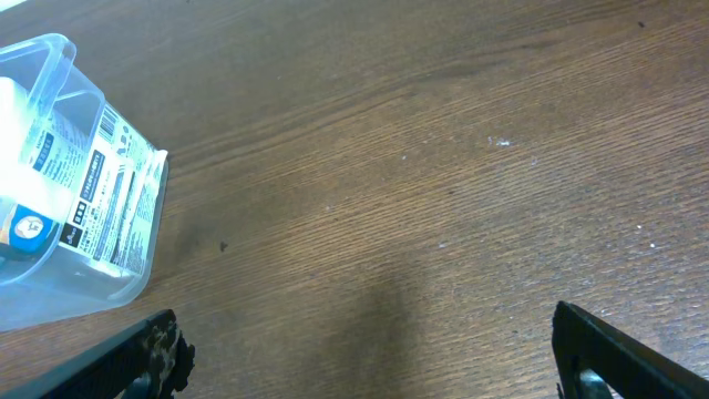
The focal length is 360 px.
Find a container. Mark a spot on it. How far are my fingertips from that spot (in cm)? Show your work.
Where the fingertips would meet: pixel (350, 330), depth ≈ 9.5 cm
Container: pixel (82, 167), depth ≈ 17.9 cm
Forward = object depth − fingertip depth = 17.9 − 9.5 = 8.4 cm
Right of the fingertips ≈ -13.5 cm
Down from the fingertips ≈ -5.0 cm
Distance = √(forward² + right² + down²) = √(8.4² + (-13.5)² + (-5.0)²) = 16.7 cm
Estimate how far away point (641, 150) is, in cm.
18.8
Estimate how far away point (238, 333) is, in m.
0.19
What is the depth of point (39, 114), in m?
0.16
